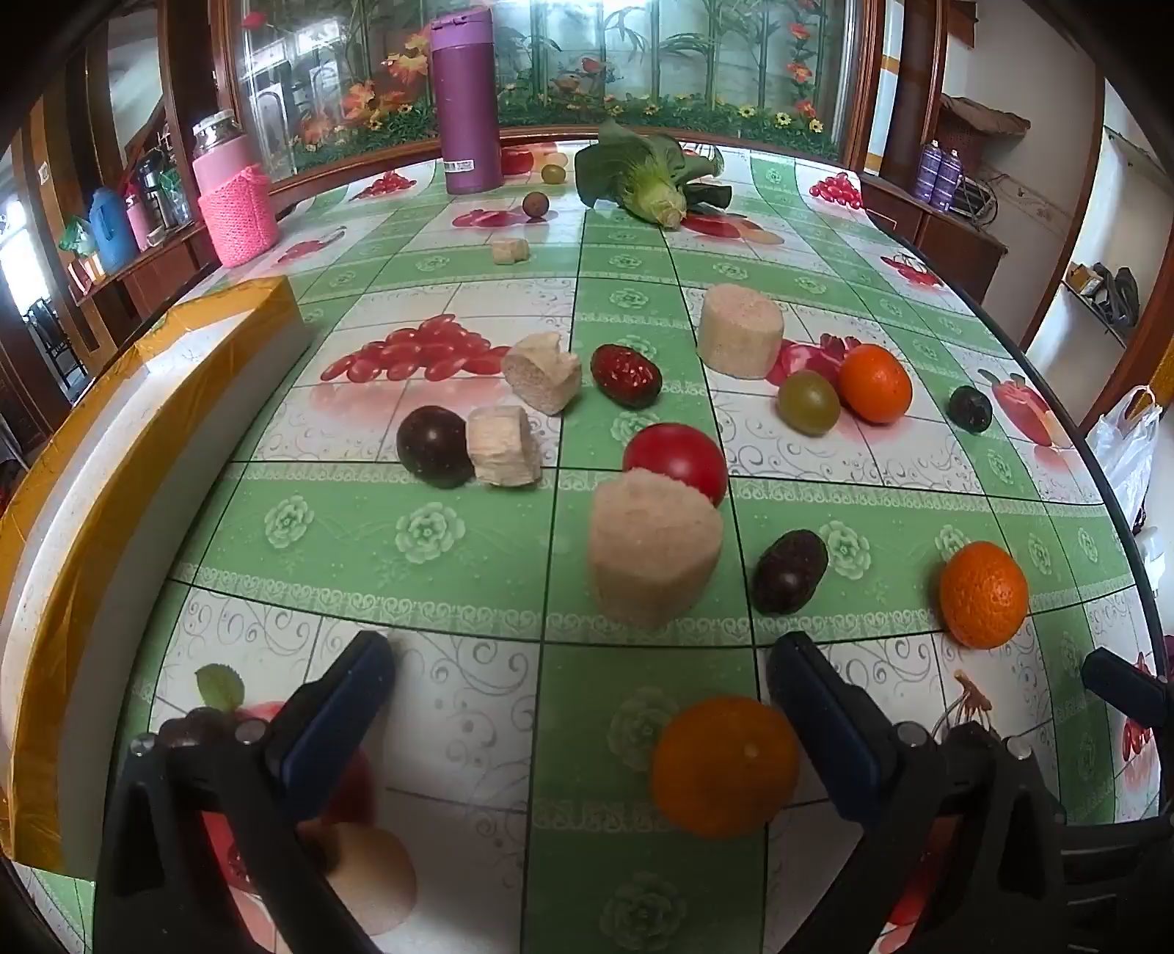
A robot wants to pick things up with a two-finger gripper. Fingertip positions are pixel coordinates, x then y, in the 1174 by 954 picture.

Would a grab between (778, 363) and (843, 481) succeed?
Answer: No

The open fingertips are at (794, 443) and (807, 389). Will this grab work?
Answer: Yes

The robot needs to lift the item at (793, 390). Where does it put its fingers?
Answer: [[774, 387], [835, 445]]

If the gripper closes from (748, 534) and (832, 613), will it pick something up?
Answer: Yes

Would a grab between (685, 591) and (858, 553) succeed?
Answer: No

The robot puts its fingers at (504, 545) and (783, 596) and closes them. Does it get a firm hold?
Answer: Yes

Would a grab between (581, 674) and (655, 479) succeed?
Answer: Yes

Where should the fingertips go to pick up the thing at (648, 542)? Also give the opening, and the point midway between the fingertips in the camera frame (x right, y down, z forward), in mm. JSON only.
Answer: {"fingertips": [[550, 547], [741, 596]], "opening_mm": 53, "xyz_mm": [17, 18, 118]}

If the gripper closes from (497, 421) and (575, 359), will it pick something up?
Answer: Yes

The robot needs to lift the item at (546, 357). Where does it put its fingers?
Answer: [[488, 371], [603, 412]]

